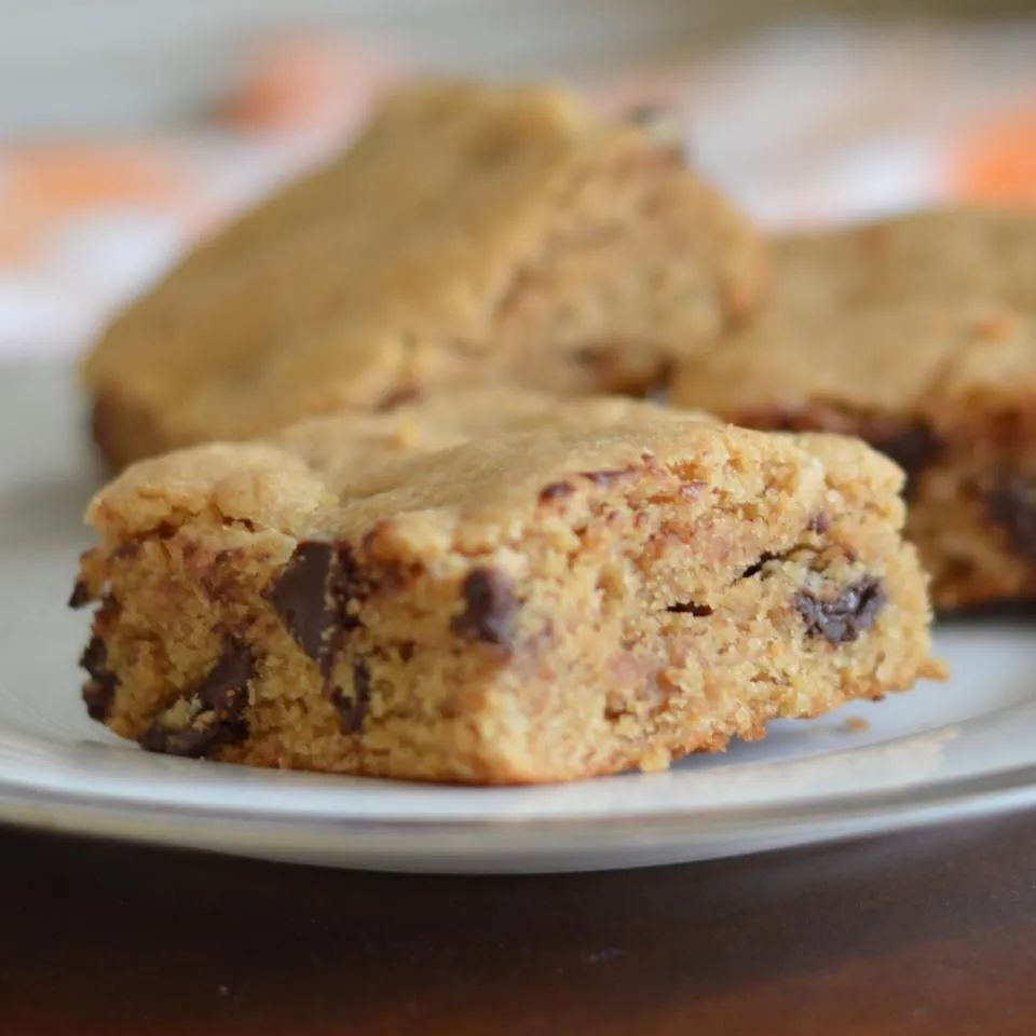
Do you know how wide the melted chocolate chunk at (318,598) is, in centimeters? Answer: 0.7 cm
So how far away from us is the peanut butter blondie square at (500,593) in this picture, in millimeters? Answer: 192 mm
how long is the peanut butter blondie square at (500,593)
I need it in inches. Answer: 2.7 in
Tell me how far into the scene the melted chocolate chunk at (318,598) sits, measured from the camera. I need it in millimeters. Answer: 201 mm
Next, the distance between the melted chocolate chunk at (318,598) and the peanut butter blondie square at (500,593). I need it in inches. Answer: 0.6 in
